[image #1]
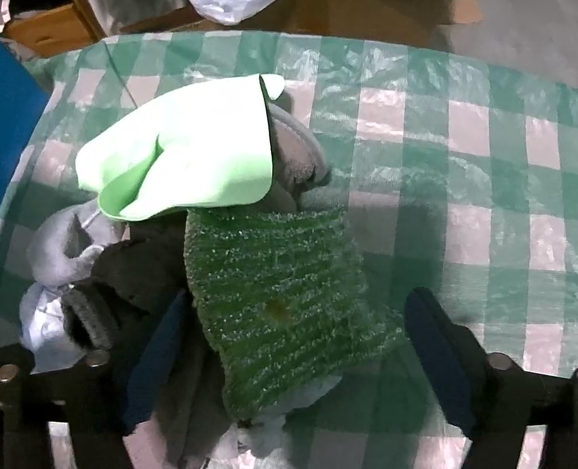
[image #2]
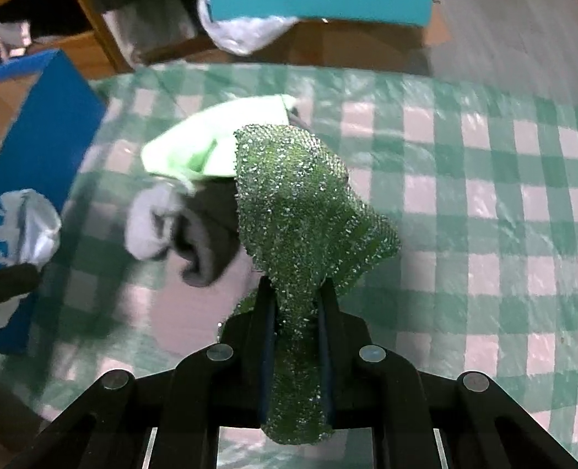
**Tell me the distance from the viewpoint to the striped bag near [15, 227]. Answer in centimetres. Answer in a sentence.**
That's 14.6cm.

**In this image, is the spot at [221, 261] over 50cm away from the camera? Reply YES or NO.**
NO.

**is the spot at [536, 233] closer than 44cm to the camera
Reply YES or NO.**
YES.

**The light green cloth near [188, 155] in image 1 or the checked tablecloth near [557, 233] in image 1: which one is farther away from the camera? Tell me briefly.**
Probably the checked tablecloth.

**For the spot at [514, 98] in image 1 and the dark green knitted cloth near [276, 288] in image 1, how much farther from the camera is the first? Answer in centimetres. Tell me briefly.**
5.8cm.

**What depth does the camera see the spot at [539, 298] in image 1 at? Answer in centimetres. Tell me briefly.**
16.5cm, roughly.

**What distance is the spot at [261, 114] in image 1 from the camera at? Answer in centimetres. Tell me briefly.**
Somewhere near 13.5cm.

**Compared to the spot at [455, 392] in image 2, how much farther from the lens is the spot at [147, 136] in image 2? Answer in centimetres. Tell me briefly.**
25.4cm more distance.

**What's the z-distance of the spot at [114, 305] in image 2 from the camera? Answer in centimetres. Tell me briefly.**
Maybe 27.0cm.

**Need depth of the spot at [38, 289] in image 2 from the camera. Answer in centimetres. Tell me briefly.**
28.1cm or so.

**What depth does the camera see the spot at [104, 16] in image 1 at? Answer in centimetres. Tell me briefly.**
Around 54.9cm.

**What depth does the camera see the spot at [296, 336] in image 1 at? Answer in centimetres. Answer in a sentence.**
I'd say 12.3cm.

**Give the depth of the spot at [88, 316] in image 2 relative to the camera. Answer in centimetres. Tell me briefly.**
26.4cm from the camera.

